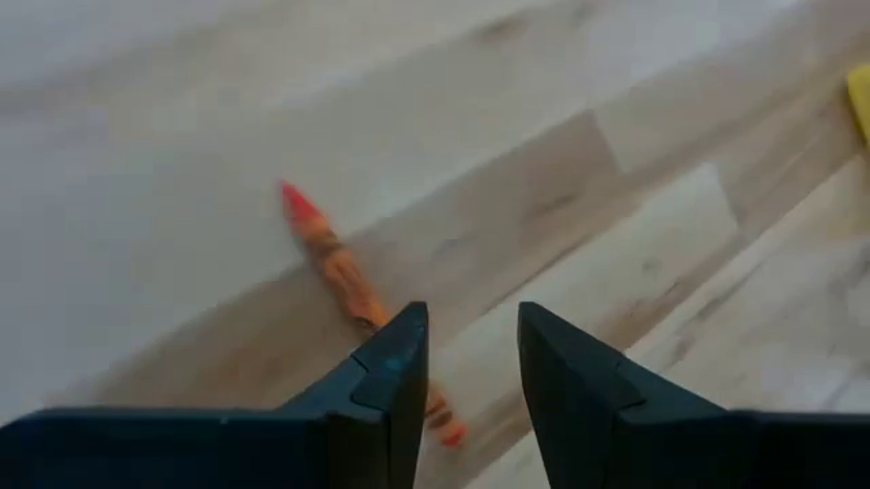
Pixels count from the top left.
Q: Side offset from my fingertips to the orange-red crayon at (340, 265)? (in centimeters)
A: Left 3.9 centimeters
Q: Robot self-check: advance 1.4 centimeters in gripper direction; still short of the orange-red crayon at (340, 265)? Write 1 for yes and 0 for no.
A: 1
